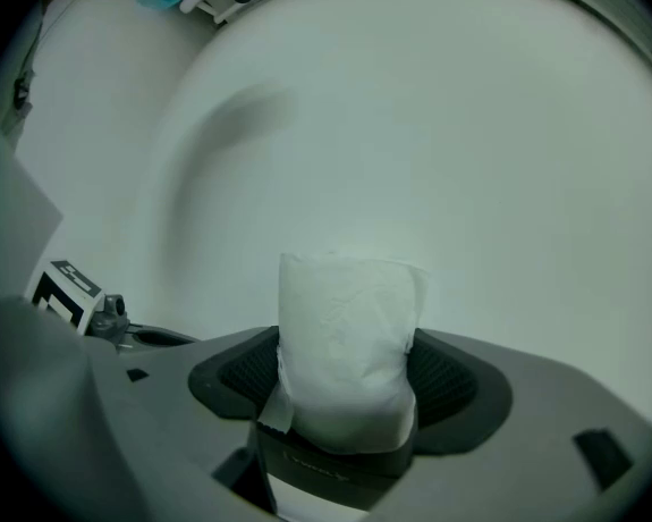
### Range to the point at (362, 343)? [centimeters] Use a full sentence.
The camera is separated from the point at (362, 343) by 7.4 centimeters.

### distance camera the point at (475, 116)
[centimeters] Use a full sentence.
In camera coordinates, the point at (475, 116) has a depth of 9.6 centimeters.

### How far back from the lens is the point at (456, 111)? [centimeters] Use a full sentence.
The estimated depth of the point at (456, 111) from the camera is 10.3 centimeters.

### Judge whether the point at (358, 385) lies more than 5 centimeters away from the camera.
Yes.

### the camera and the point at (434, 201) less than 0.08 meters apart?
No.

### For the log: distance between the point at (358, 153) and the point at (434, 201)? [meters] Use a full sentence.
Between the point at (358, 153) and the point at (434, 201), the distance is 0.085 meters.

